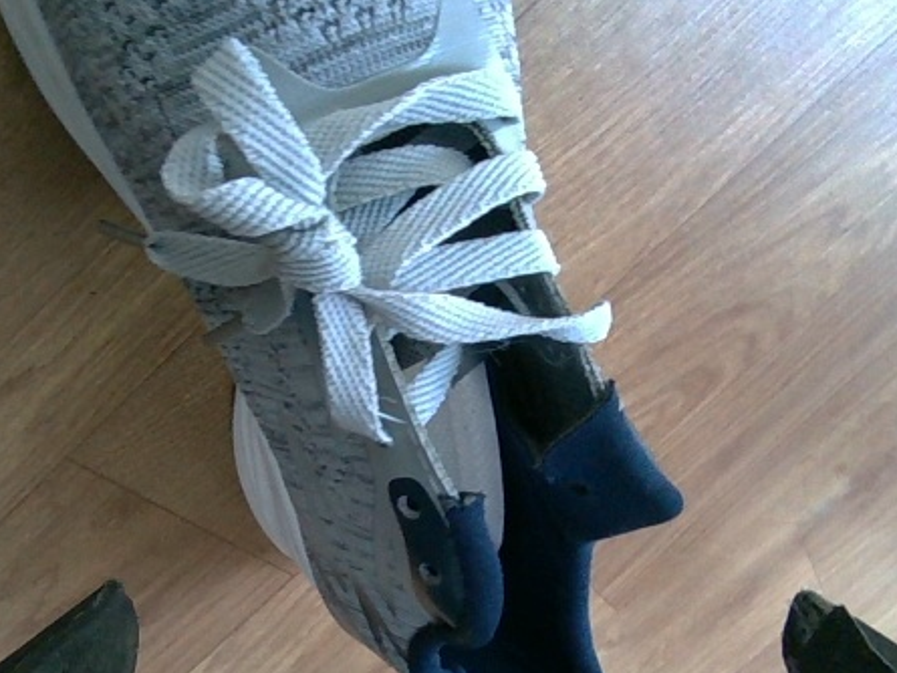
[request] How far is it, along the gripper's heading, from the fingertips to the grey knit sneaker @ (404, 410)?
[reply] Roughly 3.9 cm.
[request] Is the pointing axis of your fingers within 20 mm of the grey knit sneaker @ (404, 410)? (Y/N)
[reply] Y.
